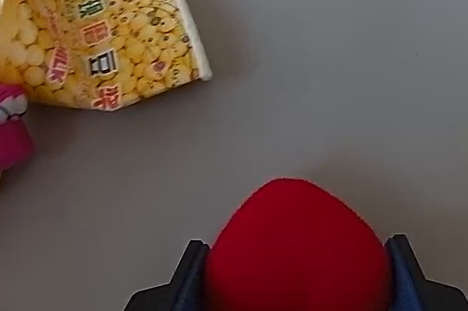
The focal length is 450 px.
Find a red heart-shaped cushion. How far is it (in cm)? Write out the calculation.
Pixel: (295, 266)
Edges: (205, 267), (386, 254)
Span in the image = √((386 - 205)² + (267 - 254)²) = 181 px
Physical span ≈ 4.3 cm
Depth = focal length × physical span / span in the image = 450 × 4.3 / 181 = 10.7 cm
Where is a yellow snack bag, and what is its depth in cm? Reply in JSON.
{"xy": [100, 35], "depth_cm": 16.1}
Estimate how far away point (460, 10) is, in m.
0.196
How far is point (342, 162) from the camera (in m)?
0.149
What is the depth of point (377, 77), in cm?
17.0
